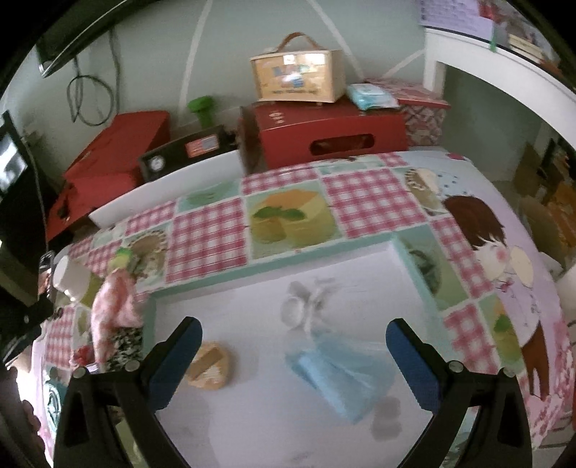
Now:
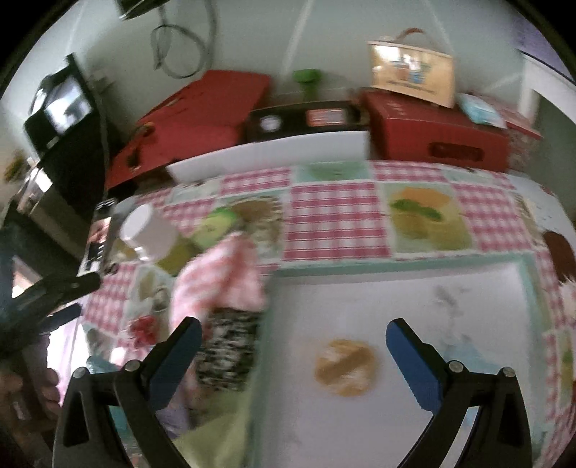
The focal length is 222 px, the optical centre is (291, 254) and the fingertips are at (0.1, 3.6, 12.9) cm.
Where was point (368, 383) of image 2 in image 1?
[222, 377]
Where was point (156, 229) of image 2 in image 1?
[73, 275]
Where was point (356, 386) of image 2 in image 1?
[213, 380]
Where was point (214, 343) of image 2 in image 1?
[114, 355]
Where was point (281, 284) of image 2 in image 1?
[159, 303]
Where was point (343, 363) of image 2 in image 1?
[201, 362]
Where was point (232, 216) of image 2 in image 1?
[130, 253]
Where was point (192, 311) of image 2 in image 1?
[99, 333]
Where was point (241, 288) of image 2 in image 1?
[124, 310]
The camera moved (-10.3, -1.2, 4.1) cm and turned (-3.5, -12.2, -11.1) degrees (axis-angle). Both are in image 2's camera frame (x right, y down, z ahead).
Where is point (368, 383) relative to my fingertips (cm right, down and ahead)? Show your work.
In image 1: (222, 377)
Lens distortion: too large to triangulate
Depth ~ 14.7 cm
Right of the camera ~ 6.1 cm
Down from the camera ~ 10.2 cm
Offset = (right, down, depth) - fingertips = (6.1, 10.2, 14.7) - (0.1, 3.6, 12.9) = (6.0, 6.6, 1.8) cm
Would the fingertips close on that exact spot? no
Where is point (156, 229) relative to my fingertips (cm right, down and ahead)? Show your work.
In image 1: (73, 275)
Lens distortion: too large to triangulate
Depth ~ 20.4 cm
Right of the camera ~ -14.5 cm
Down from the camera ~ -2.6 cm
Offset = (right, down, depth) - fingertips = (-14.5, -2.6, 20.4) - (0.1, 3.6, 12.9) = (-14.6, -6.2, 7.5) cm
Would the fingertips close on that exact spot? no
